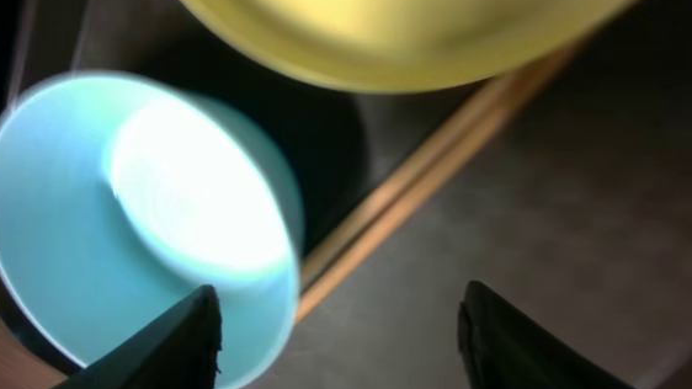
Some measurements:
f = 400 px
What's the remaining forward stroke to the yellow plate @ (377, 21) (inches)? Round it.
3 in from the fingertips.
Is the gripper lined up with the yellow plate @ (377, 21) to within 1.5 in? True or false?
False
